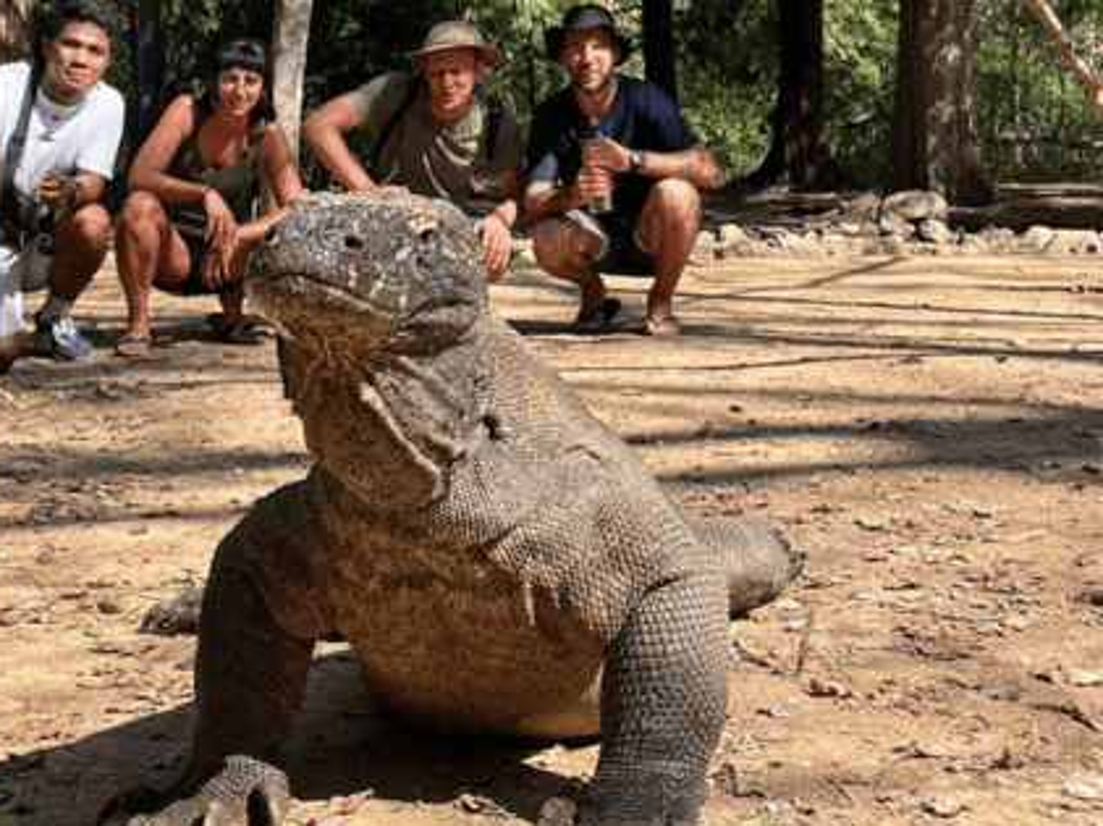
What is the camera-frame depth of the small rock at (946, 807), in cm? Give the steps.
Edges: (923, 811), (962, 801)
Real size across the line of sight: about 6.9 cm
Apparent size = sqrt((962 - 923)^2 + (811 - 801)^2) = 40 px
Focal length: about 1690 px
Distance = focal length * real size / apparent size = 1690 * 6.9 / 40 = 291.5 cm
